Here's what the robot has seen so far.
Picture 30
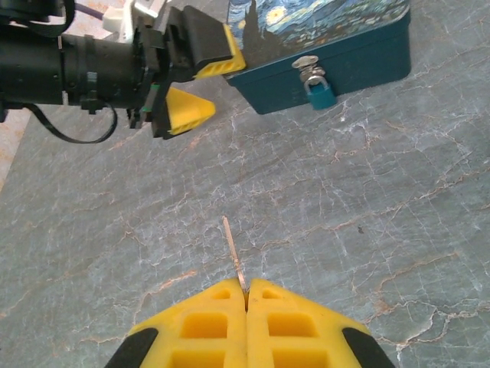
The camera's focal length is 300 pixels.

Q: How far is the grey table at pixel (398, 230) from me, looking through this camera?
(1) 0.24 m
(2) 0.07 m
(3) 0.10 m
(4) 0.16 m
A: 1
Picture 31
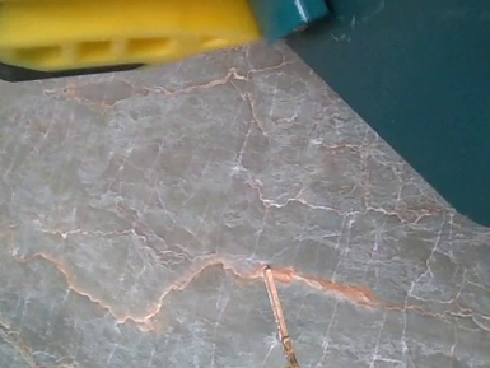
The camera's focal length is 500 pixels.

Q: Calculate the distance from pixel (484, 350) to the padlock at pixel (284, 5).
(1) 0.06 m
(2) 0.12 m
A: 2
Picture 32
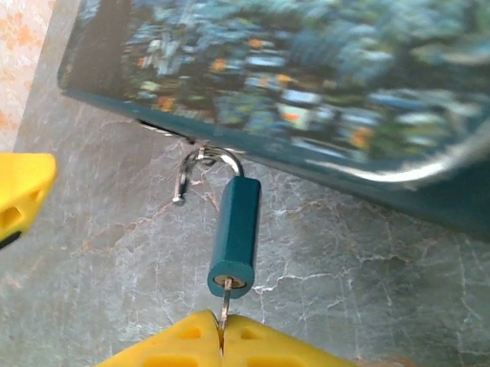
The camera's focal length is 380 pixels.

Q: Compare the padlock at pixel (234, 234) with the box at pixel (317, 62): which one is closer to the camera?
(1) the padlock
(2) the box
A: 2
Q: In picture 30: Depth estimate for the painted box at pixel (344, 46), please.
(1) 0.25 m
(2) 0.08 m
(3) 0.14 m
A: 1
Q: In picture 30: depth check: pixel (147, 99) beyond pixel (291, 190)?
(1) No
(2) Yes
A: 1
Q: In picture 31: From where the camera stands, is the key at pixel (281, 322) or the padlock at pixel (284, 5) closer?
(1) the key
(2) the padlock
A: 2
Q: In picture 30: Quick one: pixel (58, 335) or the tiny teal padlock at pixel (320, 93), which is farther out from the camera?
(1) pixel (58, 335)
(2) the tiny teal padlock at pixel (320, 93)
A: 1
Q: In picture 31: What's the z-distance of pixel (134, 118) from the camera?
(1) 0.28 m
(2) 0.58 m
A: 1
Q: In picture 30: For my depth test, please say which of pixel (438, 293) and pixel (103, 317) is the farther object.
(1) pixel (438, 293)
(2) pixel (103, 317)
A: 2
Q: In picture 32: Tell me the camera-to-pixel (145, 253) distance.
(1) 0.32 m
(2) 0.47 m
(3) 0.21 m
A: 3
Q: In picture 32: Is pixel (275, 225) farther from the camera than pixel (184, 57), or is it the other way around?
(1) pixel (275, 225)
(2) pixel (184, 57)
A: 1
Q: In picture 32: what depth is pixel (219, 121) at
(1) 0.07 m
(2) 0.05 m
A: 1
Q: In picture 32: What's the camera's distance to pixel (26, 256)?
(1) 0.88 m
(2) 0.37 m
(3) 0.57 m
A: 2
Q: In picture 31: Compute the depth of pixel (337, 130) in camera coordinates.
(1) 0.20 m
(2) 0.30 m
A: 1
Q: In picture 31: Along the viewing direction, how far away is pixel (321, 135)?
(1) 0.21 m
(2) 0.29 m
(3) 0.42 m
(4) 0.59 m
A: 1
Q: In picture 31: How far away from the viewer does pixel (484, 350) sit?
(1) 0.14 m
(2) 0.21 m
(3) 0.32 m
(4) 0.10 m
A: 1
